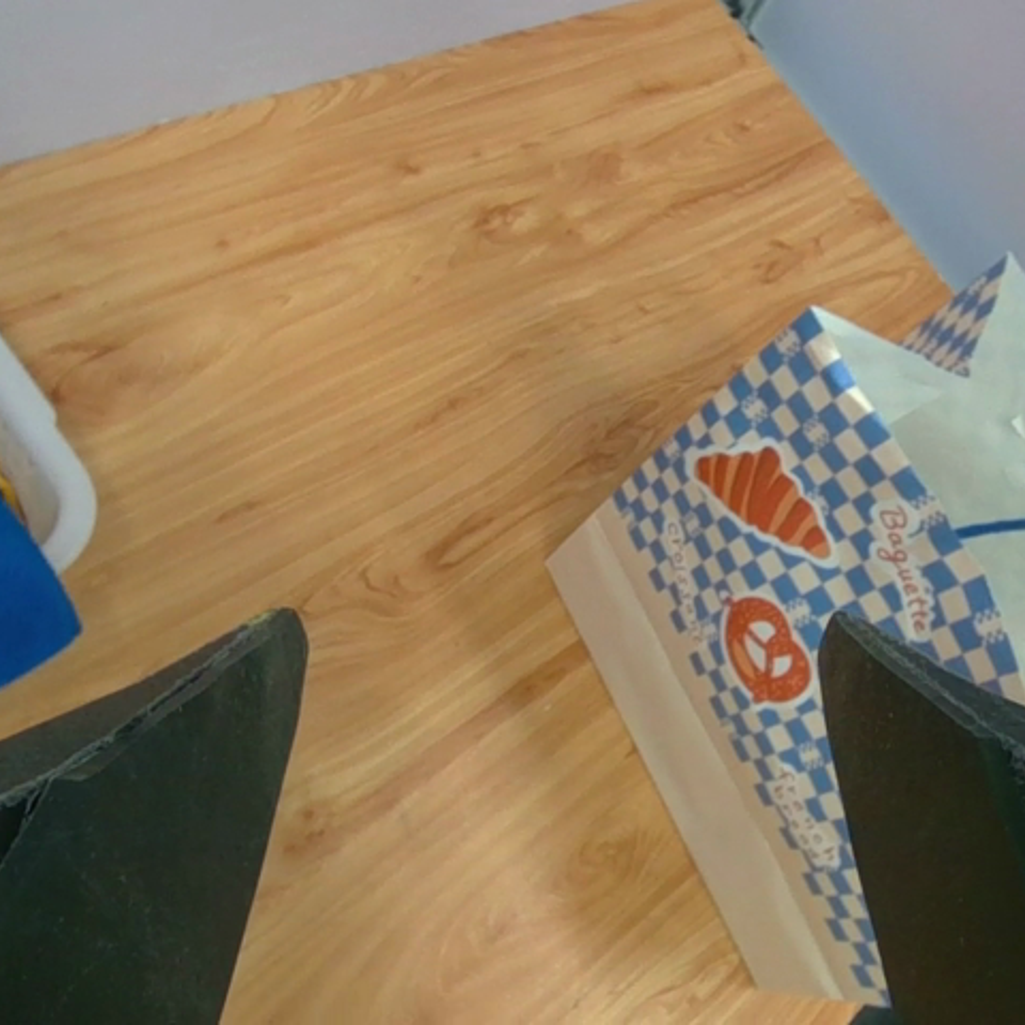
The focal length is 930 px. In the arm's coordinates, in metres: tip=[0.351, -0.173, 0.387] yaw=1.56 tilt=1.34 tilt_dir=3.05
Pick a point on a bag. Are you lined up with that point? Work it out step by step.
Bag: at (872, 453)
Going straight down, the gripper lands at: (332, 856)
Error right in the picture ≈ 0.157 m
Error up in the picture ≈ 0.124 m
Picture right, in the arm's axes = (cos(yaw), sin(yaw)) = (cos(1.56), sin(1.56)) = (0.011, 1.000)
Picture up, in the arm's axes = (-sin(yaw), cos(yaw)) = (-1.000, 0.011)
Move = error right × picture right + error up × picture up = 0.157 × (0.011, 1.000) + 0.124 × (-1.000, 0.011) = (-0.122, 0.158) m
New position = tip + move = (0.351, -0.173) + (-0.122, 0.158) = (0.229, -0.015) m
Length of the move = √((-0.122)² + 0.158²) = 0.200 m
Lined up (within 0.02 m)? 0.200 ≥ 0.02, so no
